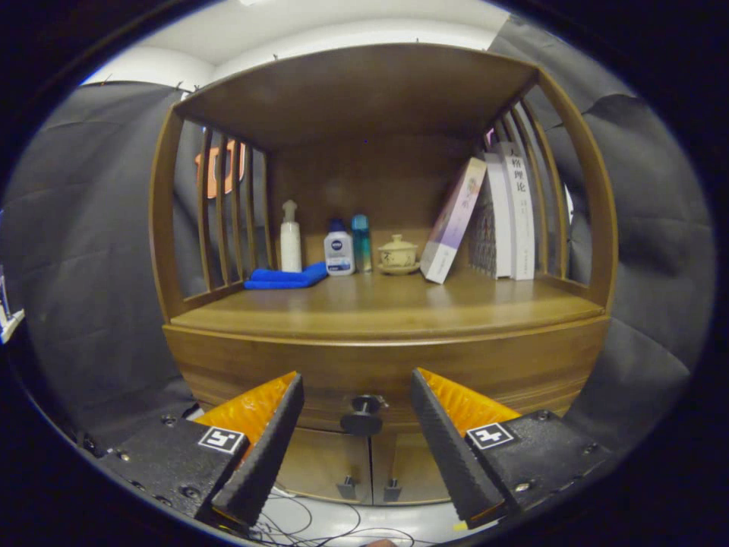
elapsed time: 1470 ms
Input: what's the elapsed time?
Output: 1470 ms
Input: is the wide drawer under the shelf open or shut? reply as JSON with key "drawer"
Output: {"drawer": "shut"}
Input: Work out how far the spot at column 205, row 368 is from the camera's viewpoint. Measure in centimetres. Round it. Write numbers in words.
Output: Twenty-three centimetres.
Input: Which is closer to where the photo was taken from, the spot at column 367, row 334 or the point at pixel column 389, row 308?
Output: The spot at column 367, row 334.
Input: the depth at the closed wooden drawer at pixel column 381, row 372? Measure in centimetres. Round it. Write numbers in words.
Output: Twenty centimetres.
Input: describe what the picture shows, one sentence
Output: A two-jaw gripper faces a wooden cabinet whose shelf holds a folded blue cloth, some bottles, a lidded cup and several books, with a drawer and cupboard doors below.
